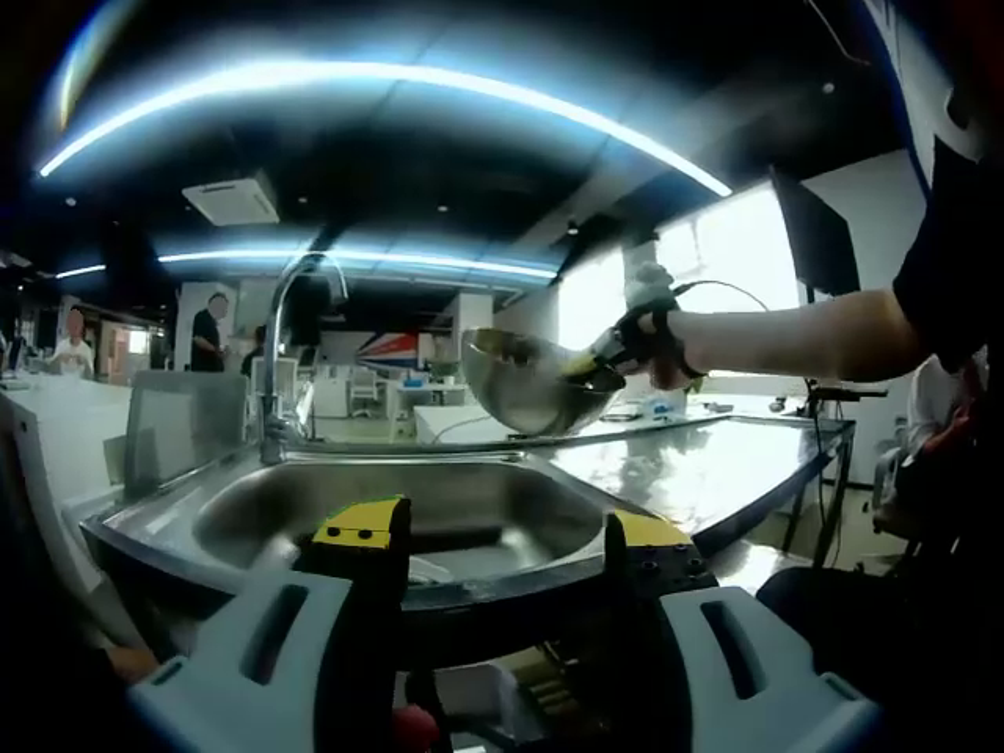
To pick up the steel bowl @ (513,377), how wide is it across, in centimeters? Leave out the unit. -> 18.5
Please give distance of the steel bowl @ (513,377) from the stainless steel sink basin @ (490,516). Report lengths in centimeters. Leave out the unit. -> 27.5
I'd like the distance from the camera to the stainless steel sink basin @ (490,516). Report lengths in centimeters. Leave out the unit. -> 50.8
